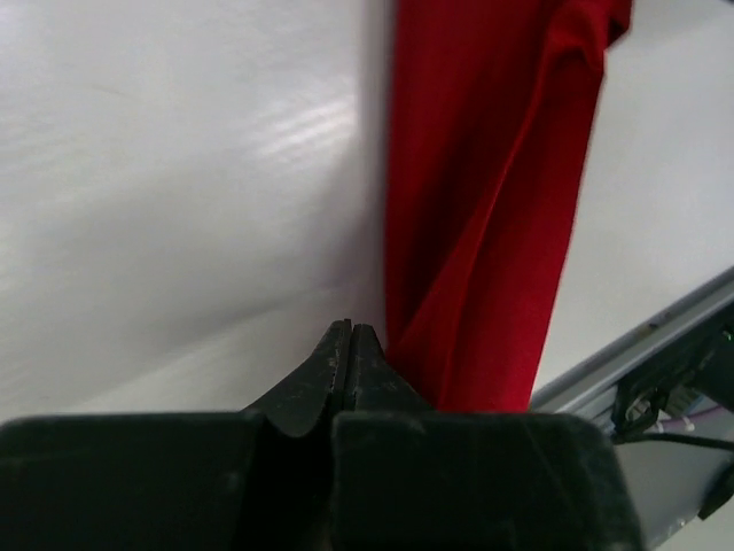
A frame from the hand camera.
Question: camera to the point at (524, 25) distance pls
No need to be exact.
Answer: 15 cm

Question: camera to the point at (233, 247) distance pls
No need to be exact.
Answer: 14 cm

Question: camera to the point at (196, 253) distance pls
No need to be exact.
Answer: 14 cm

